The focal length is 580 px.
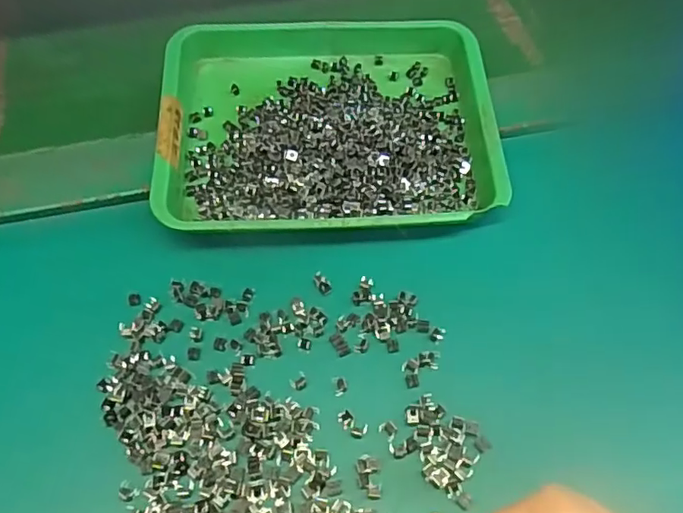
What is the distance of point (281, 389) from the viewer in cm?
30.1

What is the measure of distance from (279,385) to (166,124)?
183 millimetres

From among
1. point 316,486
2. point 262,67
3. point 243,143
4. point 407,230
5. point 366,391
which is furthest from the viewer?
point 262,67

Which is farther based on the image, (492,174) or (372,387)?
(492,174)

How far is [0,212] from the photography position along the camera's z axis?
1.193 feet

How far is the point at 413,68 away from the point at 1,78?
1.037 ft

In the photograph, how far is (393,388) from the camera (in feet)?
0.994

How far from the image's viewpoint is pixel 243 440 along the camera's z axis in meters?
0.285

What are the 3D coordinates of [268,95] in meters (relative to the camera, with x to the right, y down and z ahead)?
(-0.051, -0.112, 0.402)

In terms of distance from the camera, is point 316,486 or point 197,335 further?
point 197,335

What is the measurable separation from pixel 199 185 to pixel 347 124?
10.4 cm

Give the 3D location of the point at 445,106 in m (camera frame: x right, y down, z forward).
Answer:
(0.072, -0.105, 0.403)

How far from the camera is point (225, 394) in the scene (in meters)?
0.298

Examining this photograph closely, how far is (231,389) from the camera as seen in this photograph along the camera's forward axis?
300mm

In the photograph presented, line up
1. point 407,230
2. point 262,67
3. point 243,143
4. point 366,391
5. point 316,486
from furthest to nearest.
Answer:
point 262,67 → point 243,143 → point 407,230 → point 366,391 → point 316,486

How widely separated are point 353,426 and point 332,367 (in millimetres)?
34

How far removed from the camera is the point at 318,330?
32.1 cm

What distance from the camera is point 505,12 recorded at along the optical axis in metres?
0.489

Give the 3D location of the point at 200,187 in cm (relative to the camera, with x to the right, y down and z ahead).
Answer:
(-8.9, -4.4, 36.7)

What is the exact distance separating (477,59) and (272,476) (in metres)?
0.298

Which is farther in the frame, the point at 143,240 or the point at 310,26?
the point at 310,26

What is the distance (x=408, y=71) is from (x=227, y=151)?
5.70 inches

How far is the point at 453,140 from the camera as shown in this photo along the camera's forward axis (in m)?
0.387
